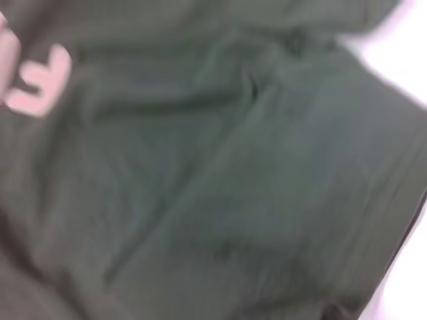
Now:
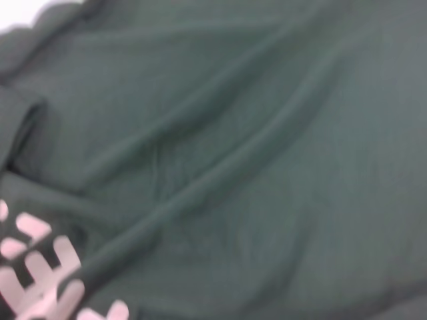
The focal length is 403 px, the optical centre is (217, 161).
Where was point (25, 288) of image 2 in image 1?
out of view
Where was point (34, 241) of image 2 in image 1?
out of view
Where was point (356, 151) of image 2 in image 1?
out of view
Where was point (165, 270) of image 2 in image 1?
[98, 28]
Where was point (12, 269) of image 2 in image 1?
out of view
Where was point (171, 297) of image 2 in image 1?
[109, 51]
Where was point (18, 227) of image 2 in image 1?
out of view
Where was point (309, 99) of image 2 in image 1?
out of view
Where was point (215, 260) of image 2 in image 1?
[147, 9]
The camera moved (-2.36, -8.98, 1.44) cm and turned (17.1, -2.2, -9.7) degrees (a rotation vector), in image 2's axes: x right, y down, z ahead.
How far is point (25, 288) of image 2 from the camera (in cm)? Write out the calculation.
Same point in image 1: out of view, so can't triangulate
Estimated depth ≈ 28.3 cm
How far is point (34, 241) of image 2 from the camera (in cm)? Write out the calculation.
Same point in image 1: out of view, so can't triangulate
Estimated depth ≈ 29.8 cm
